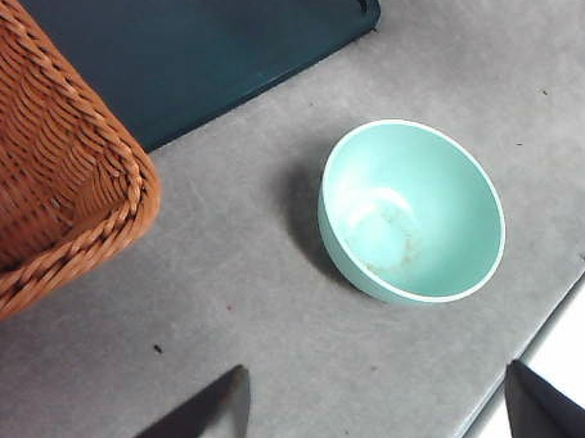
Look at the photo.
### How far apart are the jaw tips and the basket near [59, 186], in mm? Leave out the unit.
252

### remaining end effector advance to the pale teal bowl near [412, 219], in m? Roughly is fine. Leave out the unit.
0.28

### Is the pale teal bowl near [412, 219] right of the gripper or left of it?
right

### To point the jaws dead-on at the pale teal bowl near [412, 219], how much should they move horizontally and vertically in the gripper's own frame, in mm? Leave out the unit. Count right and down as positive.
21, 56

